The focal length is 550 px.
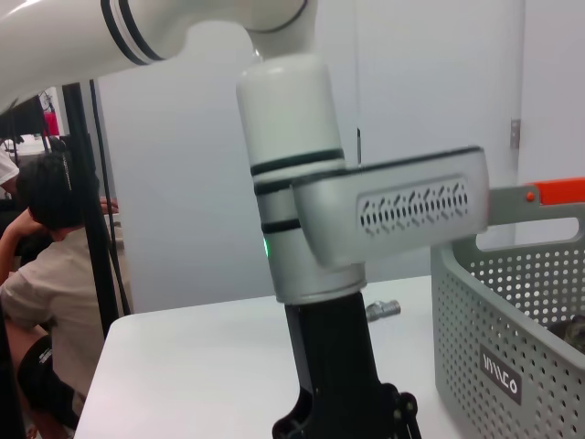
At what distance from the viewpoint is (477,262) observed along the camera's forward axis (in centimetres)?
56.8

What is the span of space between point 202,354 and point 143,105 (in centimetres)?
39.3

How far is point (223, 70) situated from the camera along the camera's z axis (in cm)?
82.7

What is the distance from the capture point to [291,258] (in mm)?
329

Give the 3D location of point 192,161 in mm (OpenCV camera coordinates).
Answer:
(-164, -94, 861)

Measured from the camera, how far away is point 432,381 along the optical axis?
0.58m

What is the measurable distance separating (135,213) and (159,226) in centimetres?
4.1

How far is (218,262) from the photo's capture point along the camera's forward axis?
909mm

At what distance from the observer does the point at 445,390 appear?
1.687 ft

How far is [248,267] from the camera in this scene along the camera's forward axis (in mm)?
916

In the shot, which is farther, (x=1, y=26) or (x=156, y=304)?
(x=156, y=304)

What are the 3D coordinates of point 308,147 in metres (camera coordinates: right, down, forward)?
(0.006, -0.044, 0.326)

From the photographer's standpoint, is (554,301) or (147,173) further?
(147,173)

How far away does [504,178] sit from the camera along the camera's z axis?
2.895 ft

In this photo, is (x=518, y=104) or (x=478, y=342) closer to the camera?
(x=478, y=342)

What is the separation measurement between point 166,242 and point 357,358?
0.61 m

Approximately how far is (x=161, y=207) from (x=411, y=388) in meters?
0.49
